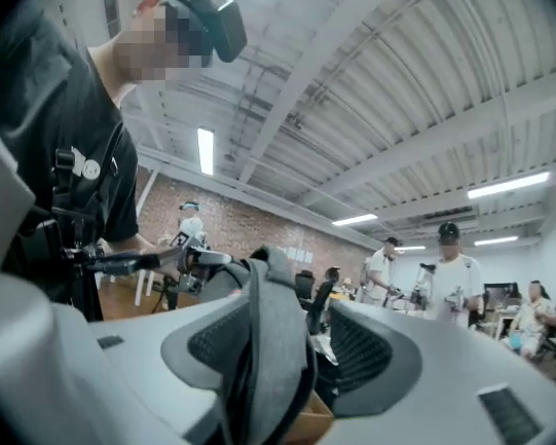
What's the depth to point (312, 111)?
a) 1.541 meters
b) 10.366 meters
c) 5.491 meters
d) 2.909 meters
a
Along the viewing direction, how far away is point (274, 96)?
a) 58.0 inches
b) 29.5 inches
a
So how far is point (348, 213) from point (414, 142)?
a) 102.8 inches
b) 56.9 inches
a
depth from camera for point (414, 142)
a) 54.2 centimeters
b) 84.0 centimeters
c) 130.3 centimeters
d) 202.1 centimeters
c
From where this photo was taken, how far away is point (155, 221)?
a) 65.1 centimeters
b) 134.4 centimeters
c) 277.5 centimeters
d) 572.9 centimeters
c
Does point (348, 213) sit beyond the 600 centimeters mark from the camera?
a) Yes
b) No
b
